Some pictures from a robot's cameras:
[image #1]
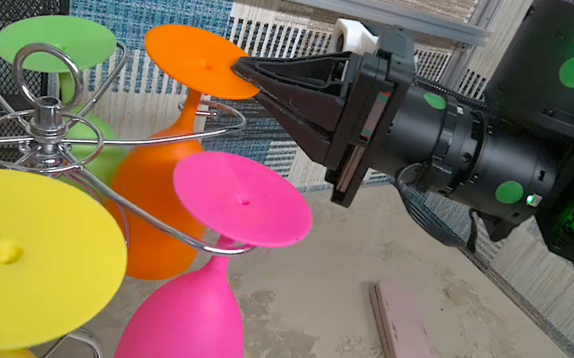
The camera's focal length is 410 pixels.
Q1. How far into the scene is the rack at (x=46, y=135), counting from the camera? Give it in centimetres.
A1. Approx. 21.1 cm

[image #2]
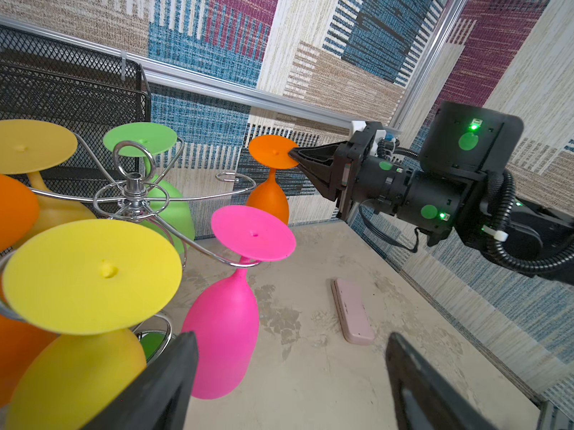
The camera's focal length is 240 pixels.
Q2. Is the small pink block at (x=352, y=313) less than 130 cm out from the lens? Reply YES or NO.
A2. YES

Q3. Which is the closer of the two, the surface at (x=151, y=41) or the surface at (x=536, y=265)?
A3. The surface at (x=536, y=265)

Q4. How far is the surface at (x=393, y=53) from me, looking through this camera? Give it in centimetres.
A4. Approx. 66.7 cm

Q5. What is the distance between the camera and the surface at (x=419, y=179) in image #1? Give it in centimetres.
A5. Approx. 24.9 cm

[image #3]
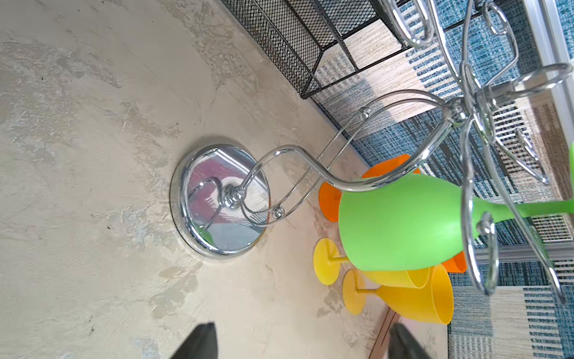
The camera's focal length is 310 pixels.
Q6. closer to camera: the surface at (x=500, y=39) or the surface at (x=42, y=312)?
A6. The surface at (x=42, y=312)

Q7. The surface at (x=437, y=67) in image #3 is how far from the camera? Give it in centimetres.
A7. Approx. 51.8 cm

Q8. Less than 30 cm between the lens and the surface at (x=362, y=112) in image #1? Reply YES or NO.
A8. YES

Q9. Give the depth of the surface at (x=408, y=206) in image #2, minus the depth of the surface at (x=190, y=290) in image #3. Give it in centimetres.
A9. -11.0 cm

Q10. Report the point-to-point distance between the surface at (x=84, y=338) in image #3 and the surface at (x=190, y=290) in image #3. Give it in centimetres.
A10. Approx. 10.4 cm

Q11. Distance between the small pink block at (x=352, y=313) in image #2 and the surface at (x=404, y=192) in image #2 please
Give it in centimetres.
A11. Approx. 41.1 cm

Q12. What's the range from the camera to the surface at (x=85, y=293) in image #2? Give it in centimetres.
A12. Approx. 11.9 cm

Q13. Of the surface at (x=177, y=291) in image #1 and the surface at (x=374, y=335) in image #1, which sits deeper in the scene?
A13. The surface at (x=374, y=335) in image #1

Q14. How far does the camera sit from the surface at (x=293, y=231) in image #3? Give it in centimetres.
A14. Approx. 50.6 cm

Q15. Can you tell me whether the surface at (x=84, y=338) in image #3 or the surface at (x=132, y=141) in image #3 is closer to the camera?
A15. The surface at (x=84, y=338) in image #3

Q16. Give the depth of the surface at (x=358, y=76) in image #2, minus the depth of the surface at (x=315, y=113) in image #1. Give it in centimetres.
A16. 40.8 cm

